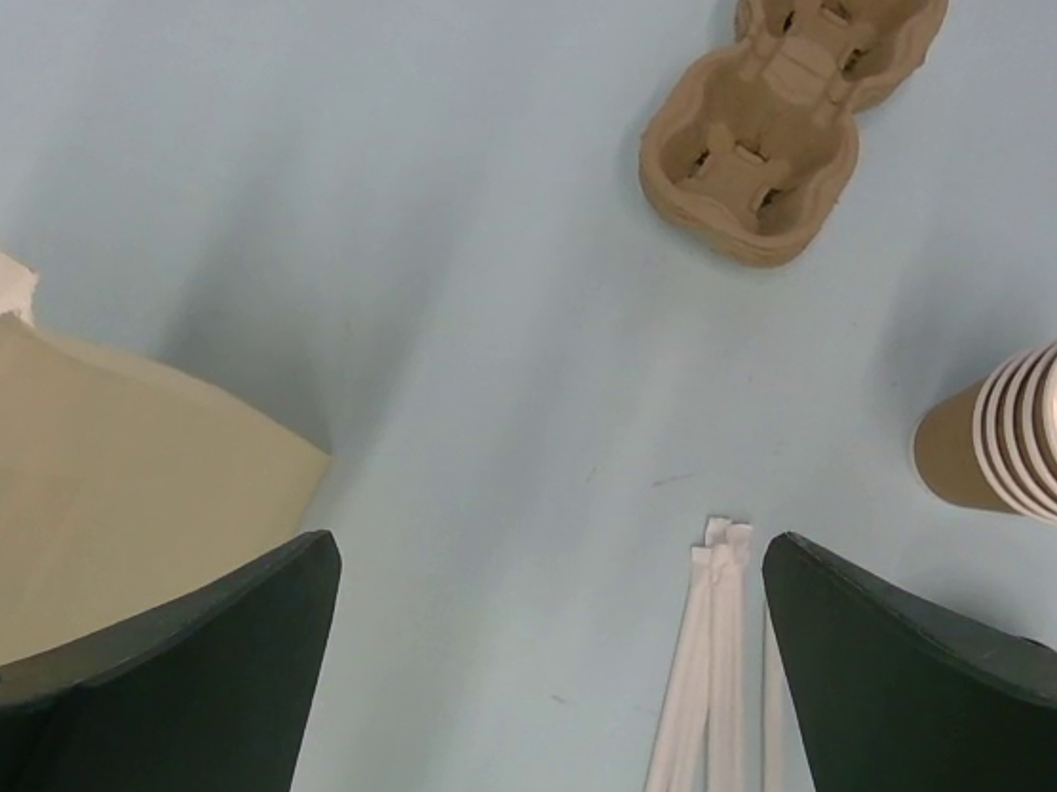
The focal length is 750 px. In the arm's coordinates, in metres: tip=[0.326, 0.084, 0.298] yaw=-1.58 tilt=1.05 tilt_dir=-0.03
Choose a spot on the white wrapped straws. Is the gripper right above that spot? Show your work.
White wrapped straws: at (717, 770)
Going straight down, the gripper lands at: (540, 568)
Offset right in the picture ≈ 0.099 m
Offset up in the picture ≈ -0.112 m
Picture right, in the arm's axes = (cos(yaw), sin(yaw)) = (cos(-1.58), sin(-1.58)) = (-0.009, -1.000)
Picture up, in the arm's axes = (-sin(yaw), cos(yaw)) = (1.000, -0.009)
Move = offset right × picture right + offset up × picture up = 0.099 × (-0.009, -1.000) + (-0.112) × (1.000, -0.009) = (-0.113, -0.098) m
Goal = tip + move = (0.326, 0.084) + (-0.113, -0.098) = (0.213, -0.014) m
Distance to move = √((-0.113)² + (-0.098)²) = 0.150 m
Lined up (within 0.02 m)? 0.150 ≥ 0.02, so no
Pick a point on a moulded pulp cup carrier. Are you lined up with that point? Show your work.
Moulded pulp cup carrier: at (787, 118)
Going straight down, the gripper lands at: (540, 568)
Offset right in the picture ≈ 0.138 m
Offset up in the picture ≈ 0.246 m
Picture right, in the arm's axes = (cos(yaw), sin(yaw)) = (cos(-1.58), sin(-1.58)) = (-0.009, -1.000)
Picture up, in the arm's axes = (-sin(yaw), cos(yaw)) = (1.000, -0.009)
Move = offset right × picture right + offset up × picture up = 0.138 × (-0.009, -1.000) + 0.246 × (1.000, -0.009) = (0.245, -0.140) m
Goal = tip + move = (0.326, 0.084) + (0.245, -0.140) = (0.571, -0.056) m
Distance to move = √(0.245² + (-0.140)²) = 0.282 m
Lined up (within 0.02 m)? 0.282 ≥ 0.02, so no
